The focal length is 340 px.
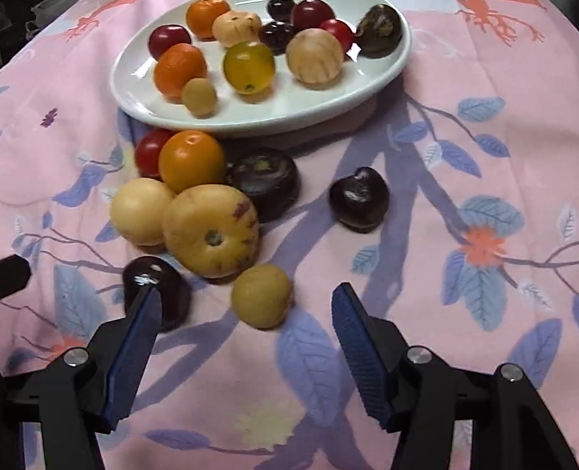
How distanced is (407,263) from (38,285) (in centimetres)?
22.0

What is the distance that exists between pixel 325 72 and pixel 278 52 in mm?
69

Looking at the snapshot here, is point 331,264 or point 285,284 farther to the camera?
point 331,264

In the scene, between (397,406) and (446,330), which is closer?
(397,406)

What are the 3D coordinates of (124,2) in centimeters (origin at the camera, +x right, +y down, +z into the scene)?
(-27.8, -40.3, 43.0)

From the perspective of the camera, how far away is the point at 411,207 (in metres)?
0.18

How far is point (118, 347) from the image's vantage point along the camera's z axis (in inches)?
3.09

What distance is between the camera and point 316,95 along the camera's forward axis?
0.23m

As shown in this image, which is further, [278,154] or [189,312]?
[278,154]

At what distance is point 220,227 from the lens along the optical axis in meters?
0.15

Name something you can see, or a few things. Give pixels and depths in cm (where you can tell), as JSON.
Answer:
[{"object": "small yellow fruit", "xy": [261, 295], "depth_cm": 14.2}, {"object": "white plate", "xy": [279, 113]}, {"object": "dark plum", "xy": [171, 292], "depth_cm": 14.5}, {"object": "large yellow fruit", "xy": [210, 229], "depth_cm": 14.7}]

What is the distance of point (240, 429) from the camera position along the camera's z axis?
0.425 feet

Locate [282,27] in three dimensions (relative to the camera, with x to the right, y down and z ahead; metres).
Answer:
(-0.002, -0.172, 0.244)

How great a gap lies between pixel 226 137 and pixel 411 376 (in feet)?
0.55

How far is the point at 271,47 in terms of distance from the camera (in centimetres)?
25.0

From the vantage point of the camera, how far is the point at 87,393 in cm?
6.3

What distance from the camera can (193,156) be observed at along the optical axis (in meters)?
0.17

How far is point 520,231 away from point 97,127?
1.062 ft
